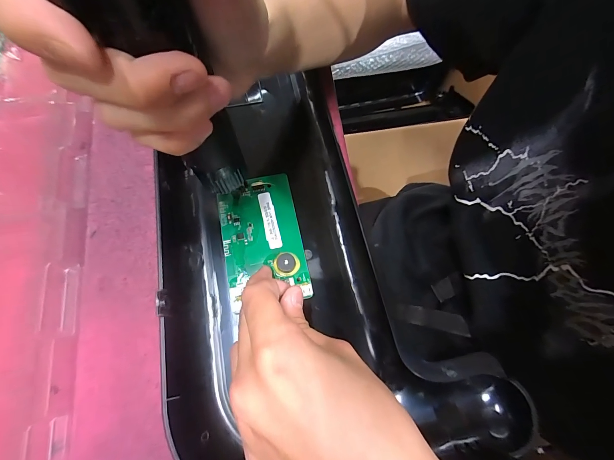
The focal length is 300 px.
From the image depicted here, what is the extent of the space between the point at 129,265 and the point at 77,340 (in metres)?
0.06

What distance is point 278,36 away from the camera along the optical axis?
16.9 cm

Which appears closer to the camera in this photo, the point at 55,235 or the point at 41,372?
the point at 41,372

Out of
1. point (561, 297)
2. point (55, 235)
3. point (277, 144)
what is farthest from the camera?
point (277, 144)

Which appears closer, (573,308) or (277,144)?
(573,308)

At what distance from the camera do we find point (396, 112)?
88.8 centimetres

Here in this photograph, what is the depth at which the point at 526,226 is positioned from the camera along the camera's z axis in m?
0.29

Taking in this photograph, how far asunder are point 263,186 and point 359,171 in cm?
36.8

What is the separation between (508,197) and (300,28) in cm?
25.2

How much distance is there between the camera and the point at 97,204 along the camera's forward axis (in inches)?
9.75

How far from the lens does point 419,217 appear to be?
1.412 ft

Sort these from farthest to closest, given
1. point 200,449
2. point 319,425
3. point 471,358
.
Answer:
1. point 471,358
2. point 200,449
3. point 319,425

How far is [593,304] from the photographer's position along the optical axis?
0.23 m

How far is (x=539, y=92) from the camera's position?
25.0cm

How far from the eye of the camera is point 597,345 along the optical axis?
0.785 feet

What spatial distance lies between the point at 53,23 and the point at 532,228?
0.35 meters

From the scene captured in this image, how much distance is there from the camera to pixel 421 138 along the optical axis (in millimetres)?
580

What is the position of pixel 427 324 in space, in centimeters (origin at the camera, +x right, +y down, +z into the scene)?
(15.2, 11.9, 37.4)

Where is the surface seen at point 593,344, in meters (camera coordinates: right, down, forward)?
(0.233, 0.093, 0.242)

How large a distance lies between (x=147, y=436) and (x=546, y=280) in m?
0.34

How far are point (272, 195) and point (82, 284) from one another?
0.16 m

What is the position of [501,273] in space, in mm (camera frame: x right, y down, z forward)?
(207, 46, 317)

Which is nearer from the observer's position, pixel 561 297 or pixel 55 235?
pixel 55 235
